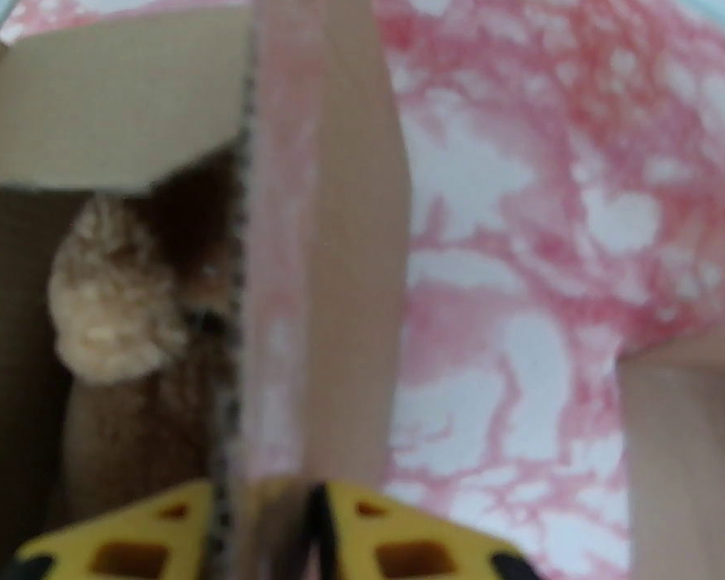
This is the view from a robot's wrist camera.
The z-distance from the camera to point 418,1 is 30.7 cm.
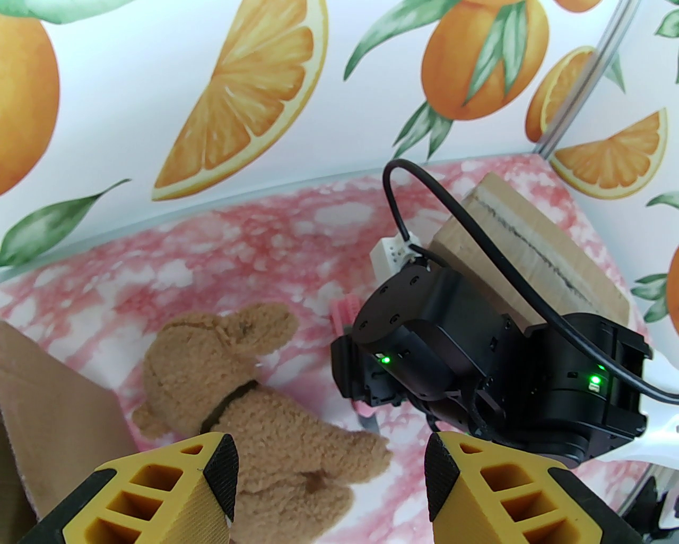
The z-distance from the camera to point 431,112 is 50.2 cm.
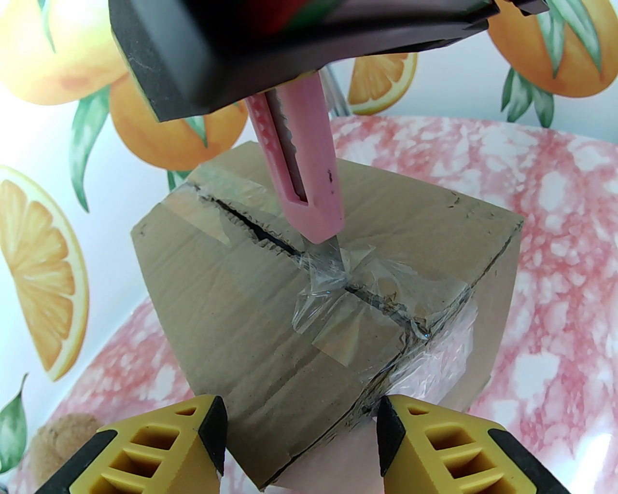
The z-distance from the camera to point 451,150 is 43.6 cm.
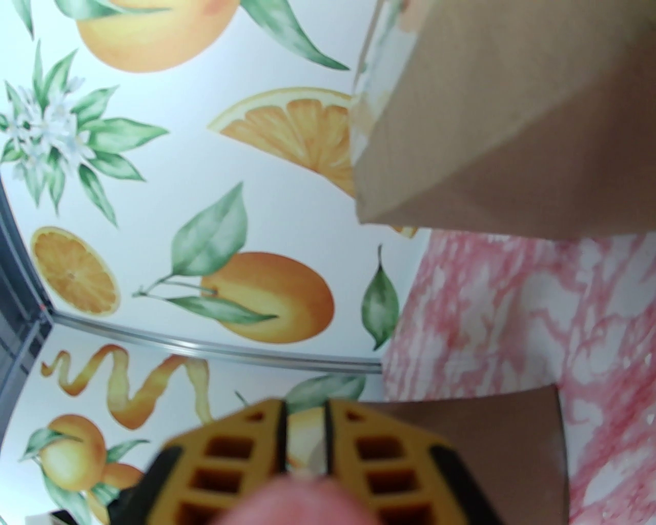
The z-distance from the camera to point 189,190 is 53.8 cm.
